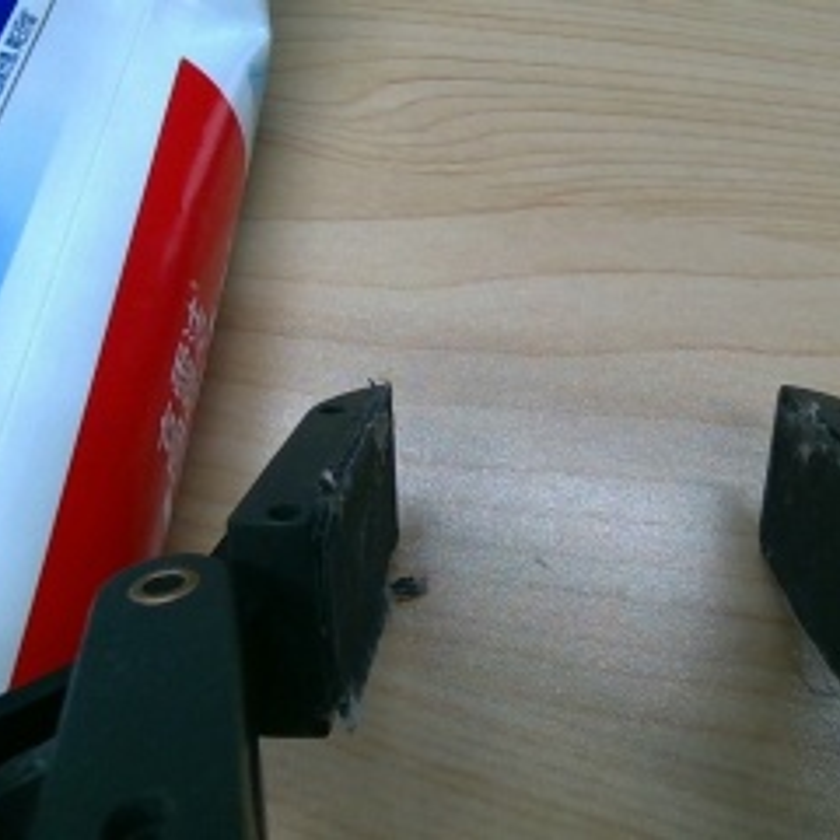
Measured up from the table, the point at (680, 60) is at 0.0 centimeters.
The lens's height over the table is 10.3 centimeters.
